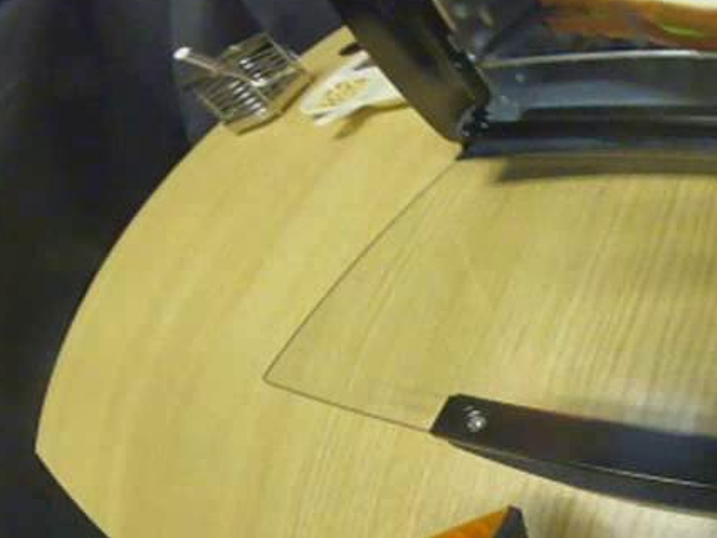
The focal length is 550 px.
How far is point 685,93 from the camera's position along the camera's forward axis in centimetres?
21.0

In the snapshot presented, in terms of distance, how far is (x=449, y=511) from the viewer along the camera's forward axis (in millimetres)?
191

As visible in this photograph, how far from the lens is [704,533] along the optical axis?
12.5 cm

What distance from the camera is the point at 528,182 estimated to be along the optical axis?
0.266 metres

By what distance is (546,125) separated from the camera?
0.247 m

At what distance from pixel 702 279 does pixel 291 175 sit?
34.3cm

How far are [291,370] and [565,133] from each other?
0.193 m

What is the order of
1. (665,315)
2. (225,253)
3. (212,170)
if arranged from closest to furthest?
(665,315) < (225,253) < (212,170)

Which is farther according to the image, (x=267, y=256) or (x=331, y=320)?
(x=267, y=256)

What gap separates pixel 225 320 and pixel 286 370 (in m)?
0.095

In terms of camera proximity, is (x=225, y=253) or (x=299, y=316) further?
(x=225, y=253)

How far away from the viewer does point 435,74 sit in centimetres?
24.9

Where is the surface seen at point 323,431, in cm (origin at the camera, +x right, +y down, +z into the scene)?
(-2.1, 8.4, 25.4)

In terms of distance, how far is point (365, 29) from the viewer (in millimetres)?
232

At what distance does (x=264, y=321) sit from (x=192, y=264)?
0.164m

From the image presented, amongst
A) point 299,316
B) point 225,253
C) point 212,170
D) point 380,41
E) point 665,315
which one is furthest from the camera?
point 212,170

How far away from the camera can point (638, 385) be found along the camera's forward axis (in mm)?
167

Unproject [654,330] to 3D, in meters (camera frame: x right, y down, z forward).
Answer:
(0.106, 0.025, 0.177)

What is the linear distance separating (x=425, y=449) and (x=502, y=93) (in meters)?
0.197

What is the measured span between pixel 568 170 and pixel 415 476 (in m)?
0.178

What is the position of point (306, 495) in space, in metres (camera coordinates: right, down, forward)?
(-0.034, 0.114, 0.242)

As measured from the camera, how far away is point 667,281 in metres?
0.185

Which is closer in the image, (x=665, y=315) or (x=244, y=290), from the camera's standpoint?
(x=665, y=315)
